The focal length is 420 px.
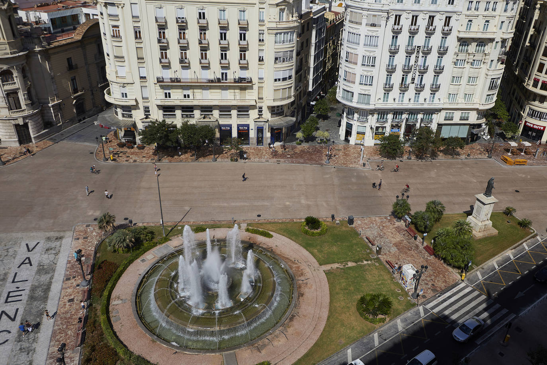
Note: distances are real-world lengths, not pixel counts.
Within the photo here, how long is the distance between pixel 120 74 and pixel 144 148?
14.1 meters

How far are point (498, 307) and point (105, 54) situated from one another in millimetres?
72241

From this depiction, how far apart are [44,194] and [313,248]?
4235 cm

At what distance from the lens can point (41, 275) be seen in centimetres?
4903

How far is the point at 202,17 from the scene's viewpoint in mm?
70312

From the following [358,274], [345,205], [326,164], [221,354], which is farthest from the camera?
[326,164]

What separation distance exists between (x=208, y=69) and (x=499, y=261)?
54.7 m

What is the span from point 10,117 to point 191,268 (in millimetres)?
51596

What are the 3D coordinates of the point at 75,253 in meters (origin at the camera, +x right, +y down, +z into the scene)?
(-24.52, 8.82, 51.84)

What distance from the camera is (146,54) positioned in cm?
7181

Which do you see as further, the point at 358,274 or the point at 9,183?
the point at 9,183

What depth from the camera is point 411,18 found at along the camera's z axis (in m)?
72.2

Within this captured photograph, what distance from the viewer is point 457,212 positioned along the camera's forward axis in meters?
63.2

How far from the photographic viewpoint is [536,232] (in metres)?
59.0

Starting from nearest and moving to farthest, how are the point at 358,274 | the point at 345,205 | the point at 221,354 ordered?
the point at 221,354 < the point at 358,274 < the point at 345,205

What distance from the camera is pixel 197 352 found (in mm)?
40188

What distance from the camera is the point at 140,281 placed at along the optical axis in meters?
48.2

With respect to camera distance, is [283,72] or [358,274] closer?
[358,274]

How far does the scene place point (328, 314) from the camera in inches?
1766

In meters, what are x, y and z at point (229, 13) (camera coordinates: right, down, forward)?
(-7.43, -28.49, 70.62)

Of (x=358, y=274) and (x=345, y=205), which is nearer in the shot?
(x=358, y=274)

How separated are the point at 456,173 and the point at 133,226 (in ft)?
180

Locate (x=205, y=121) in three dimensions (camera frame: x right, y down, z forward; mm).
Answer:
(-12710, -11443, 78250)
